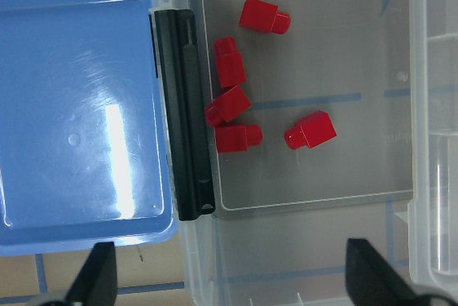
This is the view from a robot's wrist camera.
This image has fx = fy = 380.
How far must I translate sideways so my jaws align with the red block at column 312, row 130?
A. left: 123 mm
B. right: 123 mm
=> B.
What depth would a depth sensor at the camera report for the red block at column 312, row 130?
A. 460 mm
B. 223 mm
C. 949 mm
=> A.
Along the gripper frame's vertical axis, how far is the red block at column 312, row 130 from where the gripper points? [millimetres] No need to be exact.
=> up: 1 mm
